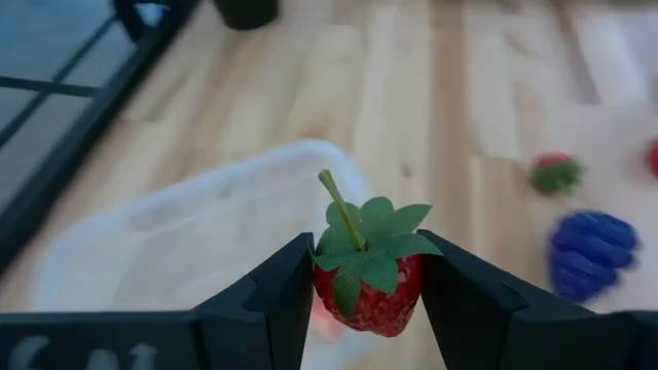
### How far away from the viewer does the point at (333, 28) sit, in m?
0.419 m

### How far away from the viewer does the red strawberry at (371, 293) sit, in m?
0.082 m

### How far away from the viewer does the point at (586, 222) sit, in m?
0.221 m

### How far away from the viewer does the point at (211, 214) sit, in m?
0.279 m

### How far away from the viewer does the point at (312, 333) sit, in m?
0.226 m

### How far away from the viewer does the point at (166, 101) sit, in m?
0.356 m

